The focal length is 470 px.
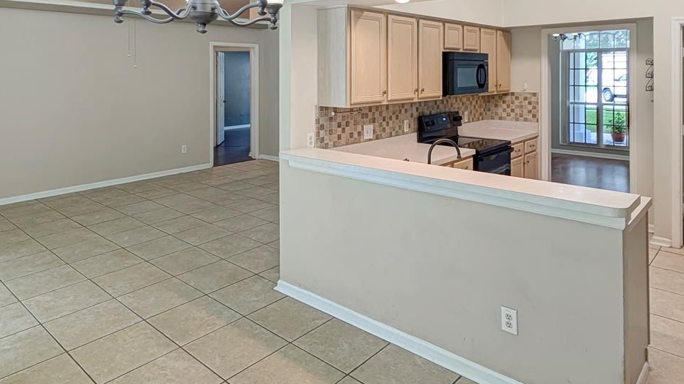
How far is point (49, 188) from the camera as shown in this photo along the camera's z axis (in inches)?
239

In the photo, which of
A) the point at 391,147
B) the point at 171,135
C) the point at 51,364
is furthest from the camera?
the point at 171,135

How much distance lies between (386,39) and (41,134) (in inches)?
184

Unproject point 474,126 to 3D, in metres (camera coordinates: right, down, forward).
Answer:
(1.52, -0.75, 5.45)

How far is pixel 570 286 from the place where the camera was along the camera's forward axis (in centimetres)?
192

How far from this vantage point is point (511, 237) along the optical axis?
206cm

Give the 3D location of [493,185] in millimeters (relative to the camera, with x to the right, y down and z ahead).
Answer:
(668, -27, 2084)

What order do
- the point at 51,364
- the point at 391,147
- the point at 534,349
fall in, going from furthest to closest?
the point at 391,147, the point at 51,364, the point at 534,349

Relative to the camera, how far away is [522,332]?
2.09 meters

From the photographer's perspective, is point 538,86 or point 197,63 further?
point 197,63

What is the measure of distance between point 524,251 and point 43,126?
6008 millimetres

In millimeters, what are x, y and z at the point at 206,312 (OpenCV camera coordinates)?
(-859, 764, 3023)

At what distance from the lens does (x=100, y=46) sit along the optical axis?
6.20 metres

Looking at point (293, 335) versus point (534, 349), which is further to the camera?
point (293, 335)

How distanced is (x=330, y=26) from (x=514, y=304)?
2228 millimetres

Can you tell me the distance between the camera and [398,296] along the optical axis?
2.56m

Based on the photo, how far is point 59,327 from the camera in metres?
2.85

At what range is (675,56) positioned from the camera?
377 cm

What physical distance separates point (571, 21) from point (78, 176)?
611 centimetres

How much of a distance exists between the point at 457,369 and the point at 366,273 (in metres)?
0.70

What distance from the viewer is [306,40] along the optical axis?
10.3 feet

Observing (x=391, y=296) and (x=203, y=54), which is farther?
(x=203, y=54)

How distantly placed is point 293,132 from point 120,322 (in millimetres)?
1596
